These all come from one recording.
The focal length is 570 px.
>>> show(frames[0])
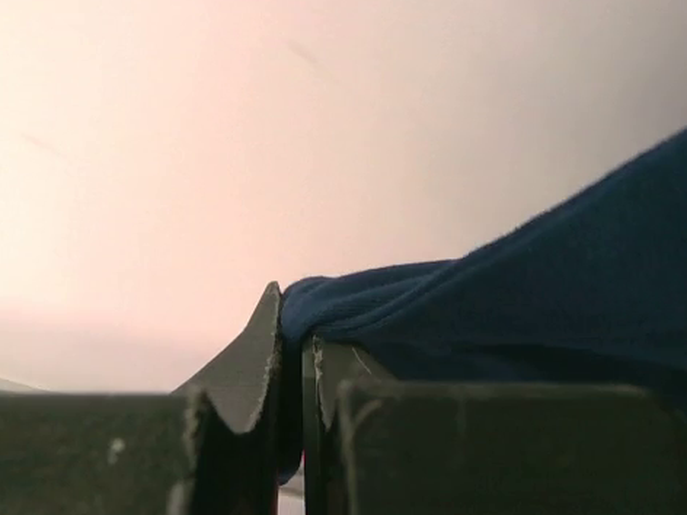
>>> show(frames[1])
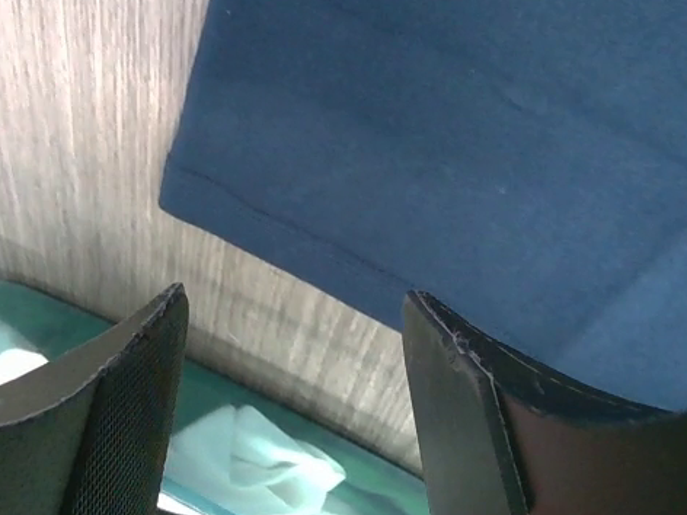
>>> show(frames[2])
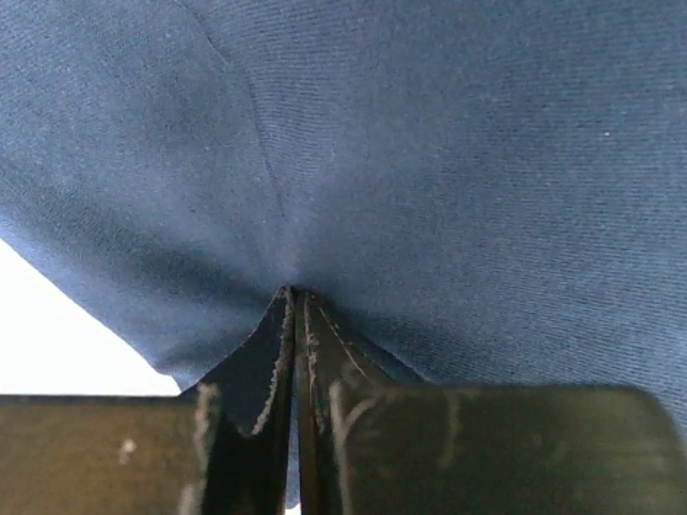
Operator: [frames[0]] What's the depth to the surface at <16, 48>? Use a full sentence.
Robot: By my estimate, the surface at <16, 48> is 26.3cm from the camera.
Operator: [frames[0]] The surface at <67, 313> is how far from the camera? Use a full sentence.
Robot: Along the camera's viewing axis, the surface at <67, 313> is 39.9cm out.
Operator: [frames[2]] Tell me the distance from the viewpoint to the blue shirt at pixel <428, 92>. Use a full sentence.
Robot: The camera is separated from the blue shirt at pixel <428, 92> by 10.1cm.
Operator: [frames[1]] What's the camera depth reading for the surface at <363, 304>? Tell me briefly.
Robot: The surface at <363, 304> is at a depth of 22.2cm.
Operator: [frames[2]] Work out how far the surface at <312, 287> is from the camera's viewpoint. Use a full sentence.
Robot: In camera coordinates, the surface at <312, 287> has a depth of 14.6cm.
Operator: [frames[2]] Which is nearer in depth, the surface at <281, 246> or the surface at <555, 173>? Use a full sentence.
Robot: Of the two, the surface at <281, 246> and the surface at <555, 173>, the one nearest the camera is the surface at <555, 173>.
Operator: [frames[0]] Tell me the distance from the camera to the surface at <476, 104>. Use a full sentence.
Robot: The surface at <476, 104> has a depth from the camera of 29.5cm.
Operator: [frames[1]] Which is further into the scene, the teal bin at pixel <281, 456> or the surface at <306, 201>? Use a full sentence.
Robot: From the camera's viewpoint, the farther of the teal bin at pixel <281, 456> and the surface at <306, 201> is the teal bin at pixel <281, 456>.
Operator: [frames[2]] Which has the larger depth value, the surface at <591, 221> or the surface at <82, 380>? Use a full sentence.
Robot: Of the two, the surface at <591, 221> and the surface at <82, 380>, the farther is the surface at <82, 380>.
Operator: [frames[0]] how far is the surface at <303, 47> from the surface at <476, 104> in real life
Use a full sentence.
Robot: Between the surface at <476, 104> and the surface at <303, 47>, the distance is 9.5cm.
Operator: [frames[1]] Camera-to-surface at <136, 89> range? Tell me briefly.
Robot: The surface at <136, 89> sits 19.6cm from the camera.
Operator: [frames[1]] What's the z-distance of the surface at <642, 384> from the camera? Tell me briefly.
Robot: The surface at <642, 384> is at a depth of 20.1cm.
